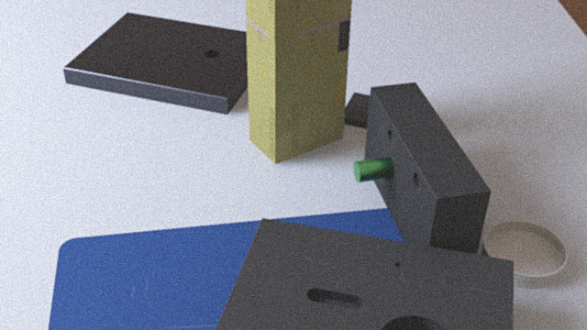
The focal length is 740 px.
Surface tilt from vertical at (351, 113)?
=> About 90°.
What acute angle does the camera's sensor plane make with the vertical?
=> About 37°.
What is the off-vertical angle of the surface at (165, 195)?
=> About 90°.
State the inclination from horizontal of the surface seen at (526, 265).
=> About 0°.
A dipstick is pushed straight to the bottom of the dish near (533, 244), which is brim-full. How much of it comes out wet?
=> About 0.4 inches.
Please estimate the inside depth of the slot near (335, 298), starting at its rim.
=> About 0.3 inches.
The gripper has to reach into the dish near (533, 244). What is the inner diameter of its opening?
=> About 2.2 inches.
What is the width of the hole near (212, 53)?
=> About 0.6 inches.
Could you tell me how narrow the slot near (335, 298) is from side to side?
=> About 0.4 inches.
